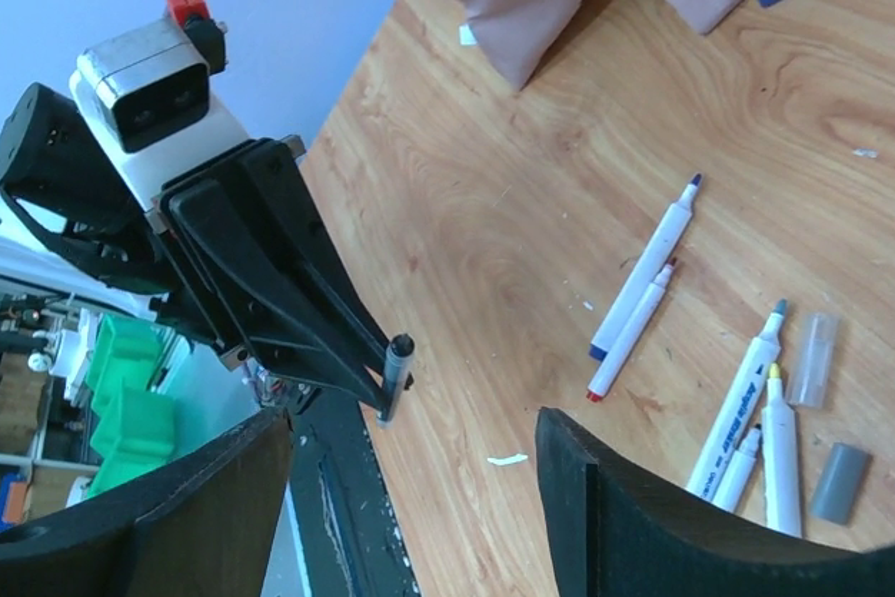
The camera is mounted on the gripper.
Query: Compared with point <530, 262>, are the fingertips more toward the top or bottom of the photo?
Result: Bottom.
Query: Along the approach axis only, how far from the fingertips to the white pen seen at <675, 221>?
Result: Around 177 millimetres.
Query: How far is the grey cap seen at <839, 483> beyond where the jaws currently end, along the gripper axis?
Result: Around 29 millimetres.
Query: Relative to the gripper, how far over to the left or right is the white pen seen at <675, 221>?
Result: Right by 132 millimetres.
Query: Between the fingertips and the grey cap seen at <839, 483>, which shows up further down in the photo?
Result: The grey cap seen at <839, 483>.
